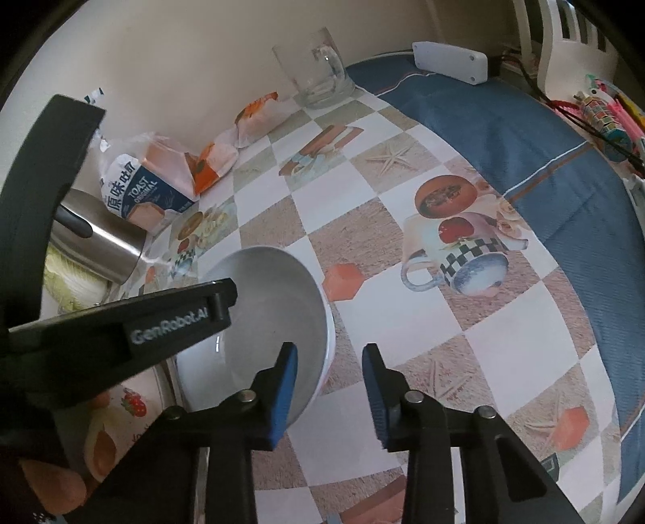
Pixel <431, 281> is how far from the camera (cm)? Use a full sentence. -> In this image, the depth of pixel <431, 281> is roughly 15.0 centimetres.
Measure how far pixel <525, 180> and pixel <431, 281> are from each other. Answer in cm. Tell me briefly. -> Straight-line distance, pixel <525, 180> to pixel <431, 281>: 12.6 centimetres.
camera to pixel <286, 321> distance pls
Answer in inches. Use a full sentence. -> The distance from the camera to pixel <286, 321> is 6.2 inches.
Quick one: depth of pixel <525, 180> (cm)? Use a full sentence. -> From where the picture was taken, pixel <525, 180> is about 13.9 centimetres away.
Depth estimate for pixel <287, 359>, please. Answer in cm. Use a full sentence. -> Pixel <287, 359> lies at roughly 9.8 centimetres from the camera.
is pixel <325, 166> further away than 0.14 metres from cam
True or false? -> true
